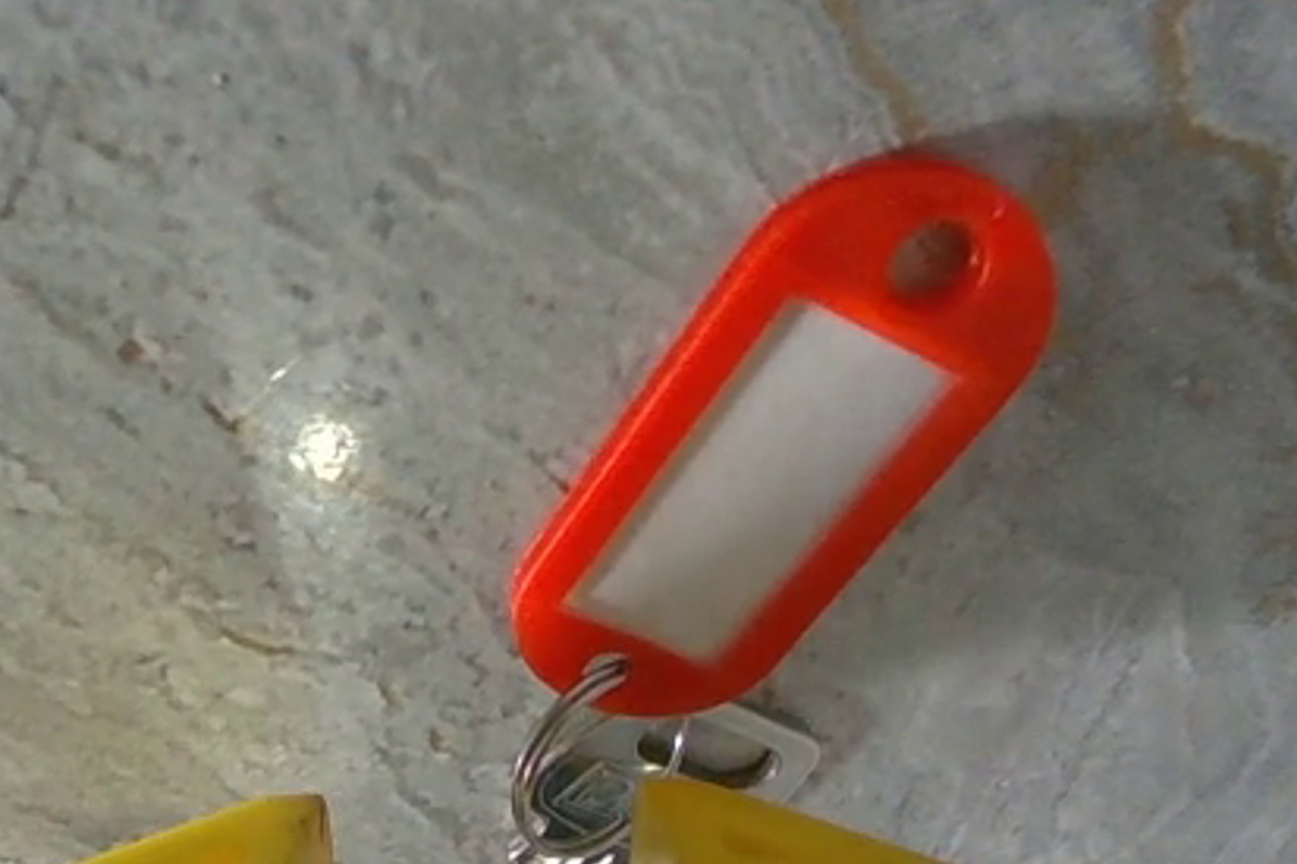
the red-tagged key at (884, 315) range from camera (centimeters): 7.9
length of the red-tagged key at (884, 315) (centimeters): 4.3
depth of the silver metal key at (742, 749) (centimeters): 10.7
